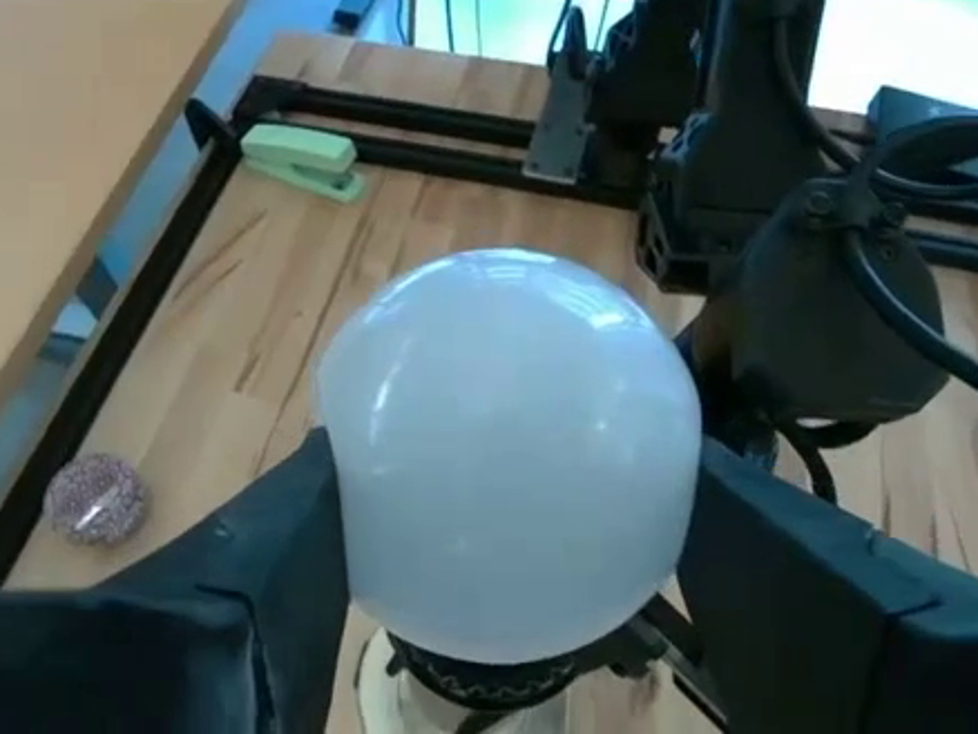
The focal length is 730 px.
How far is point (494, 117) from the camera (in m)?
0.760
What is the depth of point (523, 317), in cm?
9.4
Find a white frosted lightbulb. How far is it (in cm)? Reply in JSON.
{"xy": [514, 445], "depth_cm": 8.8}
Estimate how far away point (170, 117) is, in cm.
70.3
